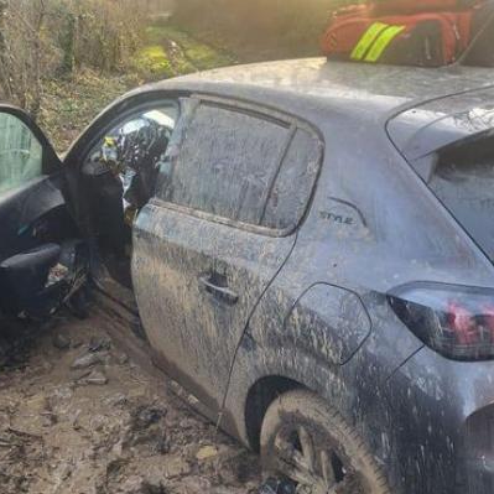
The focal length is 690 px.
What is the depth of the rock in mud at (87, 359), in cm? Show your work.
Endpoints: (72, 368), (104, 353)
Actual size ≈ 20.1 cm
Apparent size = √((104 - 72)² + (368 - 353)²) = 35 px
Distance = focal length × actual size / apparent size = 690 × 20.1 / 35 = 396.3 cm
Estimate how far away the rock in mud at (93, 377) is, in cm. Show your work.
Endpoints: (79, 379), (107, 381)
Actual size ≈ 15.8 cm
Apparent size = √((107 - 79)² + (381 - 379)²) = 28 px
Distance = focal length × actual size / apparent size = 690 × 15.8 / 28 = 389.4 cm
